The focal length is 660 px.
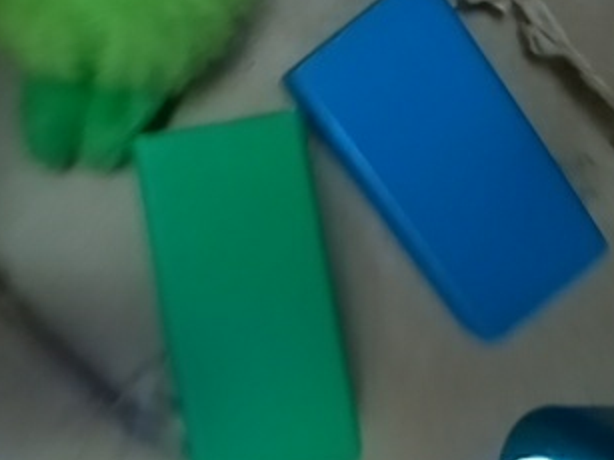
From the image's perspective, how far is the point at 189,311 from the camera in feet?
0.35

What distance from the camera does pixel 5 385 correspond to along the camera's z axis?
0.12m

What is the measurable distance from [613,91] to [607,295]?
0.04 m

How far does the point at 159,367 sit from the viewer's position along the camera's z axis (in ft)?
0.40

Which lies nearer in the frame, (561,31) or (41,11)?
(41,11)

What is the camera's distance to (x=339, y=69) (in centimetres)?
11.2

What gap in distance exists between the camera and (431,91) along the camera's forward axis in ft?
0.38

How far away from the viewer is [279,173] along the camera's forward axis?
0.11m

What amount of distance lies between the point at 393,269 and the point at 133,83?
59 millimetres

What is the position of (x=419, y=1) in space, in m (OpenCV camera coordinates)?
(0.019, -0.038, 0.112)

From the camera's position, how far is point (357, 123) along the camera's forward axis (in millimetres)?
113

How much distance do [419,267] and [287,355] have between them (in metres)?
0.03

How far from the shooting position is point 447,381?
12.8cm

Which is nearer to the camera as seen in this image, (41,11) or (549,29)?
(41,11)

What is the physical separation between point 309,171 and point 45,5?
0.05 metres

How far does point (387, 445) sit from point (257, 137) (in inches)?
2.51

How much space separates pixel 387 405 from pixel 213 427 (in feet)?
0.12

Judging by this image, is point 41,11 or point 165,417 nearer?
point 41,11

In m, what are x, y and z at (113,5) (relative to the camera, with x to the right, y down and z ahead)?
(-0.026, -0.031, 0.088)

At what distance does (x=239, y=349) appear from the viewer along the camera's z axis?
109mm

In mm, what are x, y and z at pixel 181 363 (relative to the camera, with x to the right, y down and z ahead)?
(-21, 22, 107)
